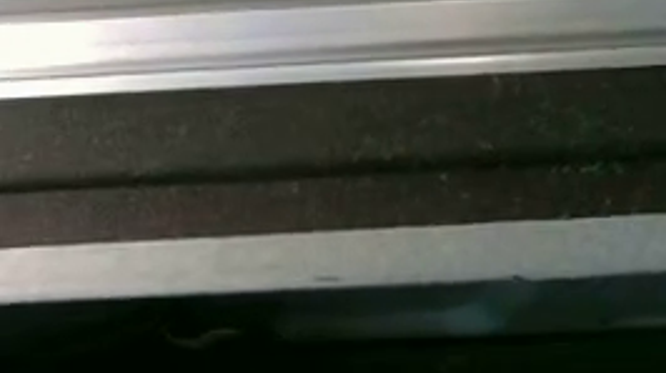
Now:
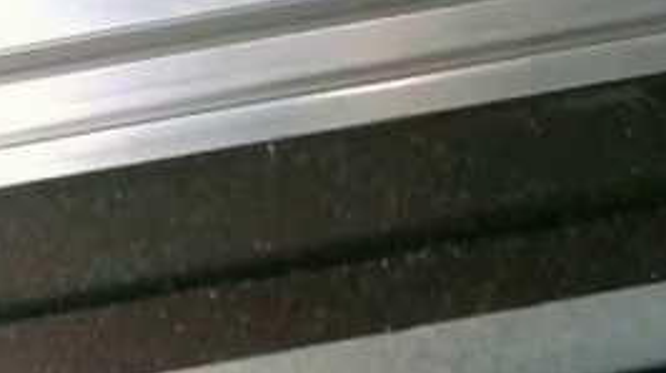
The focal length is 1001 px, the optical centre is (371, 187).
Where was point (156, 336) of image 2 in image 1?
[399, 202]
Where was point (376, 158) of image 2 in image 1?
[571, 95]
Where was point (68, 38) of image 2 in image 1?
out of view
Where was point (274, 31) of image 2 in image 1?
out of view
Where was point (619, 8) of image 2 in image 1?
out of view
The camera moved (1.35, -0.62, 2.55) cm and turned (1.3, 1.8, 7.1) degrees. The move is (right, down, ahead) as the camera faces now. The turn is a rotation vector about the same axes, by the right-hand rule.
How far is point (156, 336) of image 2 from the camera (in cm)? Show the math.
Match in image 1: (399, 202)
Lens distortion: small
Corrected for the turn = (399, 202) rotated by (-1.3, -1.8, -7.1) degrees = (371, 223)
Shift in x = 371 − 156 = 215 px
Pixels from centre = 371 − 371 = 0 px
Depth = (focal length × move right − pixels from centre × move ahead) / shift = (1001 × 1.35 − 0 × 2.55) / 215 = (1351.35 − 0) / 215 = 1351.35 / 215 = 6.3 cm
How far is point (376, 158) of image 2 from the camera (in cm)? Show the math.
Match in image 1: (571, 95)
Lens distortion: small
Corrected for the turn = (571, 95) rotated by (-1.3, -1.8, -7.1) degrees = (527, 96)
Shift in x = 527 − 376 = 151 px
Pixels from centre = 527 − 371 = 156 px
Depth = (focal length × move right − pixels from centre × move ahead) / shift = (1001 × 1.35 − 156 × 2.55) / 151 = (1351.35 − 397.8) / 151 = 953.55 / 151 = 6.3 cm
